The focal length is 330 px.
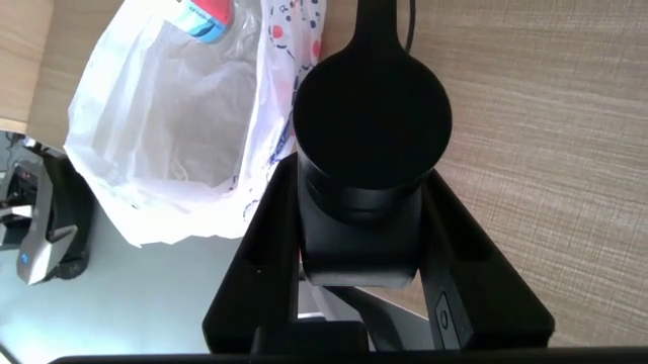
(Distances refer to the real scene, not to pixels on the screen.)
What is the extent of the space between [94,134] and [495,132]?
1.406ft

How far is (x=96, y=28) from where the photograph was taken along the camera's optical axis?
0.549 meters

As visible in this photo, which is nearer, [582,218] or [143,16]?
[582,218]

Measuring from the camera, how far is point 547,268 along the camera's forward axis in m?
0.251

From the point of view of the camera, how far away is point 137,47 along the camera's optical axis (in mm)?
392

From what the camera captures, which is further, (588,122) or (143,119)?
(143,119)

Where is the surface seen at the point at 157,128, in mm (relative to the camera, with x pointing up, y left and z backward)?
(70, 224, -446)

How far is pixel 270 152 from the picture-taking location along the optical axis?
0.321m

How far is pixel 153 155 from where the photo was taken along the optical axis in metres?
0.444

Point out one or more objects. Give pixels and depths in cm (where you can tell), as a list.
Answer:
- bag (172, 131): 44.7 cm
- dark box (370, 131)

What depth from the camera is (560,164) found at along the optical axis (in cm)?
25.2

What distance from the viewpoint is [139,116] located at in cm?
42.9

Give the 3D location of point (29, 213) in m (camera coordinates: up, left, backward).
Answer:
(-0.170, 1.475, -1.646)

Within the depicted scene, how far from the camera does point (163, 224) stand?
344mm

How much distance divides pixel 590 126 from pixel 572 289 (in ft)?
0.402

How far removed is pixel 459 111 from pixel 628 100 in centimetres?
11.4

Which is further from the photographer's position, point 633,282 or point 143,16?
point 143,16

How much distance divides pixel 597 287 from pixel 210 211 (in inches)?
13.20
